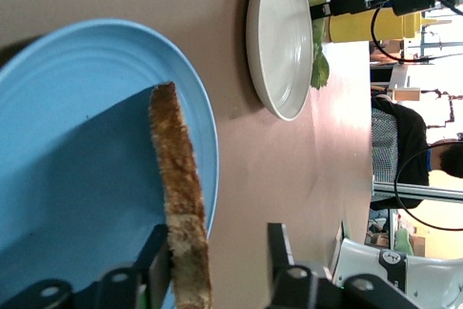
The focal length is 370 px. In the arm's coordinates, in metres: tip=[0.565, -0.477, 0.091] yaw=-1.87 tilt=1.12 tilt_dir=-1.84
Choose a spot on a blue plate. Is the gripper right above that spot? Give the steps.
Blue plate: at (50, 157)
Spot straight below the gripper: (71, 213)
Gap right in the picture ~ -0.011 m
Gap up in the picture ~ 0.033 m
Picture right, in the arm's axes = (cos(yaw), sin(yaw)) = (cos(-1.87), sin(-1.87)) = (-0.295, -0.956)
Picture up, in the arm's axes = (-sin(yaw), cos(yaw)) = (0.956, -0.295)
Move = gap right * picture right + gap up * picture up = -0.011 * (-0.295, -0.956) + 0.033 * (0.956, -0.295) = (0.035, 0.001) m
Goal = tip + move = (0.565, -0.477) + (0.035, 0.001) = (0.600, -0.476) m
Distance to move = sqrt(0.035**2 + 0.001**2) = 0.035 m
Lined up (within 0.02 m)? 0.035 >= 0.02, so no
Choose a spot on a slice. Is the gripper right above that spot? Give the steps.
Slice: at (179, 204)
Spot straight below the gripper: (71, 213)
Gap right in the picture ~ -0.013 m, ignoring height (the point only appears right of the landing spot because of the viewpoint)
Gap up in the picture ~ 0.020 m
Picture right, in the arm's axes = (cos(yaw), sin(yaw)) = (cos(-1.87), sin(-1.87)) = (-0.295, -0.956)
Picture up, in the arm's axes = (-sin(yaw), cos(yaw)) = (0.956, -0.295)
Move = gap right * picture right + gap up * picture up = -0.013 * (-0.295, -0.956) + 0.020 * (0.956, -0.295) = (0.023, 0.007) m
Goal = tip + move = (0.565, -0.477) + (0.023, 0.007) = (0.588, -0.470) m
Distance to move = sqrt(0.023**2 + 0.007**2) = 0.024 m
Lined up (within 0.02 m)? 0.024 >= 0.02, so no
